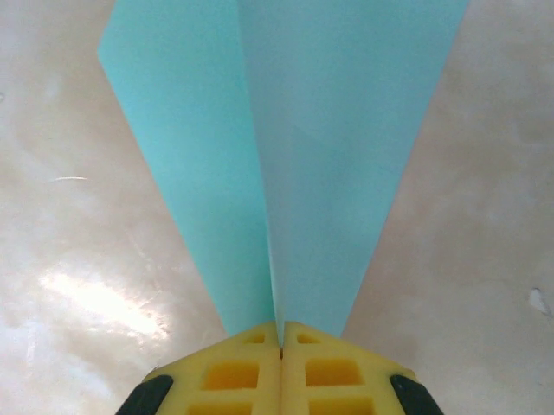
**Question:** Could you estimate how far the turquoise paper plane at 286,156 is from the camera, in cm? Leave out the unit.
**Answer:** 10.4

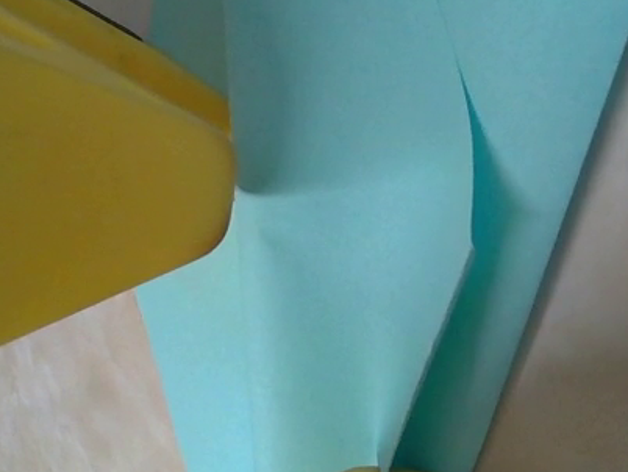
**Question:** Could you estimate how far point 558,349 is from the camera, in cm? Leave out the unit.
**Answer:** 7.2

